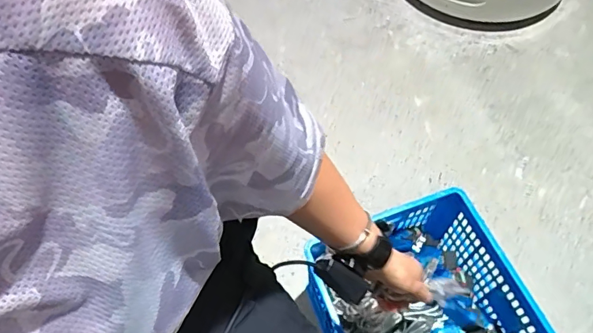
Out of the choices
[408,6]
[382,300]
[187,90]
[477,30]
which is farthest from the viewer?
[408,6]

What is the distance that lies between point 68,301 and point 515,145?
1.296 metres

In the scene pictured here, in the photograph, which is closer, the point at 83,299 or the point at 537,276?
the point at 83,299

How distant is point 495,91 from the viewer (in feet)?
4.489

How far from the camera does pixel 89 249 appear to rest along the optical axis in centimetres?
21.9

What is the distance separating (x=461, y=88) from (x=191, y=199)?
1.338 meters

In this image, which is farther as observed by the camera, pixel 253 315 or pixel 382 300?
pixel 382 300

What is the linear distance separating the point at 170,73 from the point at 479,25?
1.528 metres

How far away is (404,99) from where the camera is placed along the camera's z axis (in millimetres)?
1420

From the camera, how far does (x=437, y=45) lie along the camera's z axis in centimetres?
150.0

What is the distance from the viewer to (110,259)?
0.731ft

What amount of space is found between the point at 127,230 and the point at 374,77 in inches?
50.84

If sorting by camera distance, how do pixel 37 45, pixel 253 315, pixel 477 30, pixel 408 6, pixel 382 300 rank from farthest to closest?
pixel 408 6
pixel 477 30
pixel 382 300
pixel 253 315
pixel 37 45

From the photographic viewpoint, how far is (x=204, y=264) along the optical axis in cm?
29.5

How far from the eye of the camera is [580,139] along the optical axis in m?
1.240

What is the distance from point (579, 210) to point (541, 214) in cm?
8.8

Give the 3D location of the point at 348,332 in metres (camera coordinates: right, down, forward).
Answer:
(0.093, 0.299, 0.794)

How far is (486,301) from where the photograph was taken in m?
0.913

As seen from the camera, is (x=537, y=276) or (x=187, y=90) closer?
(x=187, y=90)

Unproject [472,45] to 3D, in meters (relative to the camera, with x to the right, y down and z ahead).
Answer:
(0.596, -0.411, 1.491)

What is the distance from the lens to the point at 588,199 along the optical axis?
1.132 metres

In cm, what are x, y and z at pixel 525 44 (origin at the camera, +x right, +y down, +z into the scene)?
(78.4, -41.7, 150.3)

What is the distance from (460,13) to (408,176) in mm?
674
